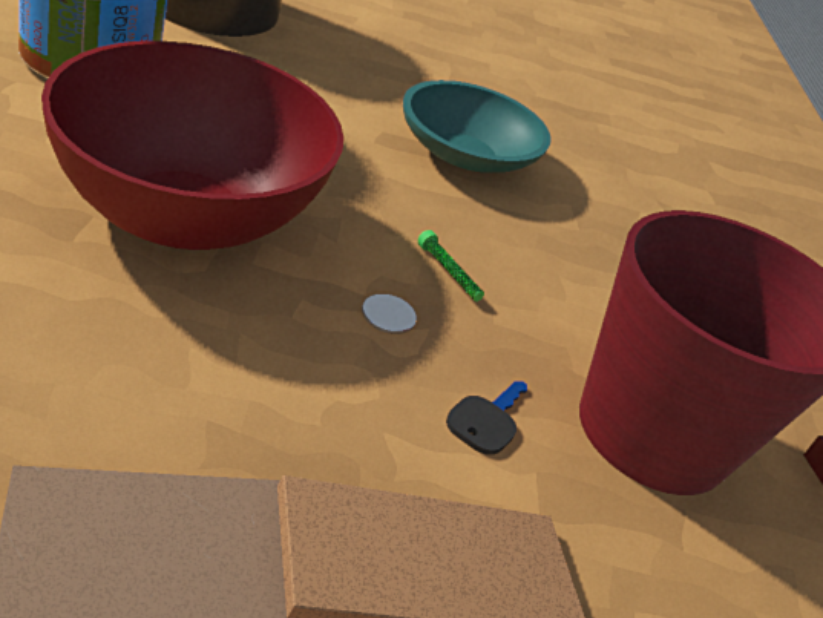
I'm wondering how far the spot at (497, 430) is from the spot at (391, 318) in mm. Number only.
68
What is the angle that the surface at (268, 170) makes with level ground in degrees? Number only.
47
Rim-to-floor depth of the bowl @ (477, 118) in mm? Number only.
20
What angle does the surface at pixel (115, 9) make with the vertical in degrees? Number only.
0
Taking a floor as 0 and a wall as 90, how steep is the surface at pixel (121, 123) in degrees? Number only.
51
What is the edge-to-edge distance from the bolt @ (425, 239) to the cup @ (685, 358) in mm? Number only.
58
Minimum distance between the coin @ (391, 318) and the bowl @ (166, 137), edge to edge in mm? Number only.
46
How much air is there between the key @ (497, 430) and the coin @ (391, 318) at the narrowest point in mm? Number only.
41
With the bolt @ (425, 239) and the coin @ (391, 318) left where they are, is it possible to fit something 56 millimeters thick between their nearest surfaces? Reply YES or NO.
NO
